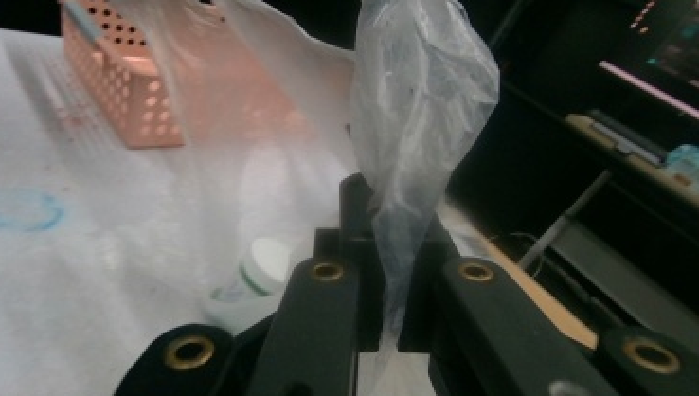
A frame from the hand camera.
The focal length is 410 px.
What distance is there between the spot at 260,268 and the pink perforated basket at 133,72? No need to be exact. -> Around 19 centimetres.
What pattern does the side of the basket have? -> Round holes
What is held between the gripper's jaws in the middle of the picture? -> A clear plastic bag
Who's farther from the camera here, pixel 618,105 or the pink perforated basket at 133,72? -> Pixel 618,105.
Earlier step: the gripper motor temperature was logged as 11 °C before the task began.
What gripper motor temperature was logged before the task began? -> 11 °C
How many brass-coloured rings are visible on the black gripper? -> Four
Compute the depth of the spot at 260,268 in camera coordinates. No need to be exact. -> Around 32 centimetres.
